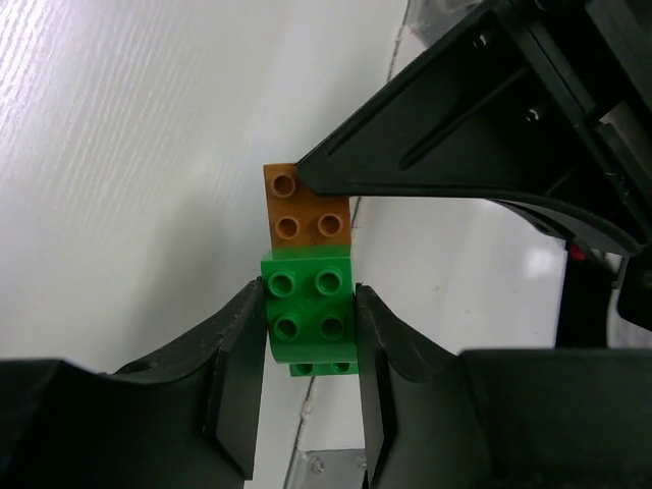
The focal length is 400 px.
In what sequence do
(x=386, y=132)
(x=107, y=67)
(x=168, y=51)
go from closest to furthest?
(x=386, y=132)
(x=107, y=67)
(x=168, y=51)

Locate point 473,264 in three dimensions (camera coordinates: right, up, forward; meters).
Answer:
(0.185, -0.025, 0.514)

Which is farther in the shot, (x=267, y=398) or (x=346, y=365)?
(x=267, y=398)

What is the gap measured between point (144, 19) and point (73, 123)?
0.076 m

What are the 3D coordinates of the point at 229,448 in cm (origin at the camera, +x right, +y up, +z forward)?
(-2.2, -4.5, 8.8)

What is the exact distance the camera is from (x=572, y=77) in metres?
0.116

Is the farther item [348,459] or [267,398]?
[348,459]

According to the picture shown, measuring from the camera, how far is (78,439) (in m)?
0.041

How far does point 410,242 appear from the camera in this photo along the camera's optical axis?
416 millimetres

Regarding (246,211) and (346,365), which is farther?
(246,211)

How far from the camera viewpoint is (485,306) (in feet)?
1.790

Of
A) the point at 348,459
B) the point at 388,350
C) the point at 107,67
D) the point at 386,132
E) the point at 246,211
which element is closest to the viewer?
the point at 388,350

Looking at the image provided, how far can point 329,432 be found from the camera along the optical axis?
13.51 inches

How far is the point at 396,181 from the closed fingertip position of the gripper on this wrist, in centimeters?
5.1

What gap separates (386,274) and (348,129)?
0.269 metres

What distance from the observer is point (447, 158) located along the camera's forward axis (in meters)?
0.136

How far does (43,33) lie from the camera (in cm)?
19.8

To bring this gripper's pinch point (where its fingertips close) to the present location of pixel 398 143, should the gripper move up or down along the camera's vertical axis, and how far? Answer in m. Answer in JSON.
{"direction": "up", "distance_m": 0.053}

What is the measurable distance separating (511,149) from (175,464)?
0.131 metres

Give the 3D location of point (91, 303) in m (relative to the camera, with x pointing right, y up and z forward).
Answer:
(-0.131, -0.032, 0.217)

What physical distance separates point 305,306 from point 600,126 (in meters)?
0.110

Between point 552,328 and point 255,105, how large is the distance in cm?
71.2

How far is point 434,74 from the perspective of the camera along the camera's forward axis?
12.9 cm

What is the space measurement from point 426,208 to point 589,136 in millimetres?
314

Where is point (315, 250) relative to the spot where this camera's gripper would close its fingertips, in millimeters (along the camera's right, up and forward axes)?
(1, 17, -1)

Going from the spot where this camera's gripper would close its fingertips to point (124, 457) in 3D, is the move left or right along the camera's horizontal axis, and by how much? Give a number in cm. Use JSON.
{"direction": "left", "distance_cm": 1.9}

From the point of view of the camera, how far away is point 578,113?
11.9 cm
